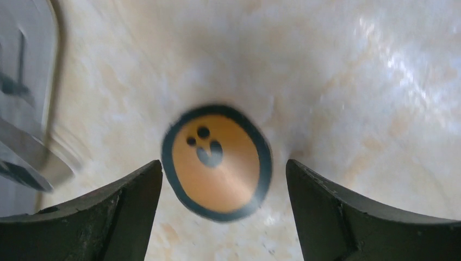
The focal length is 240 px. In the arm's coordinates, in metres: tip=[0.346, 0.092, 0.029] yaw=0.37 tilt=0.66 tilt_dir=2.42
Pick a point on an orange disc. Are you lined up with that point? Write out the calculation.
Orange disc: pixel (216, 162)
Going straight down, the gripper lands at: (232, 155)
Offset right in the picture ≈ -0.011 m
Offset up in the picture ≈ -0.006 m
Picture right, in the arm's axes = (cos(yaw), sin(yaw)) = (cos(0.37), sin(0.37)) = (0.932, 0.362)
Picture up, in the arm's axes = (-sin(yaw), cos(yaw)) = (-0.362, 0.932)
Move = offset right × picture right + offset up × picture up = -0.011 × (0.932, 0.362) + (-0.006) × (-0.362, 0.932) = (-0.008, -0.010) m
New position = tip + move = (0.346, 0.092) + (-0.008, -0.010) = (0.338, 0.082) m
Length of the move = √((-0.008)² + (-0.010)²) = 0.013 m
Lined up (within 0.02 m)? 0.013 < 0.02, so yes
